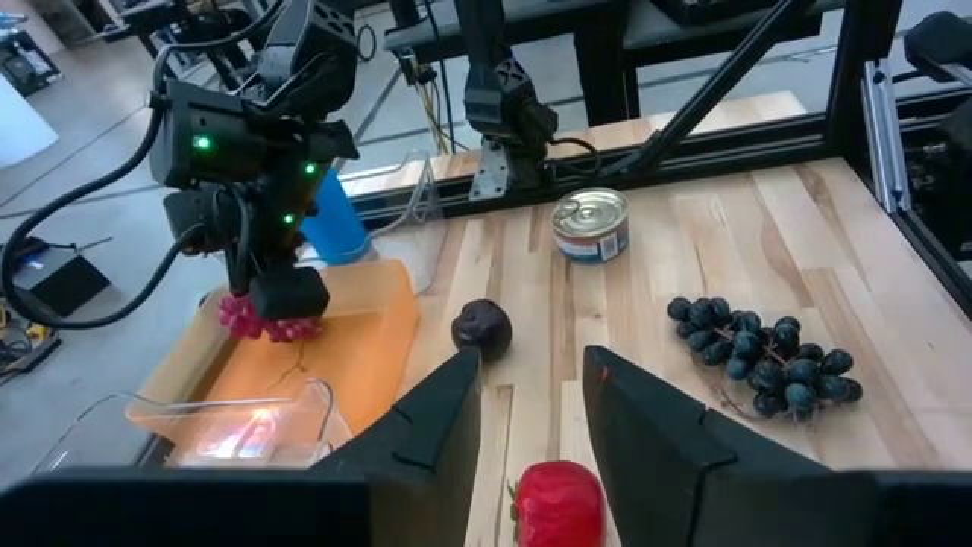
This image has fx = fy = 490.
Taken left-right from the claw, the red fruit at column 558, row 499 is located 3.2 cm right.
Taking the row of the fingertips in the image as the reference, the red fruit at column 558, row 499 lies below it.
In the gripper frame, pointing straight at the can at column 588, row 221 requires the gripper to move down.
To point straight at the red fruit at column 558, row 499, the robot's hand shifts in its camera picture down.
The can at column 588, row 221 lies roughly 43.9 cm from the fingertips.
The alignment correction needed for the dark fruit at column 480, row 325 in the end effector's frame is 2.0 cm left and 14.1 cm down.
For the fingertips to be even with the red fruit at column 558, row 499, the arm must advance 14.5 cm.
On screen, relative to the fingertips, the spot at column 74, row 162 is higher.
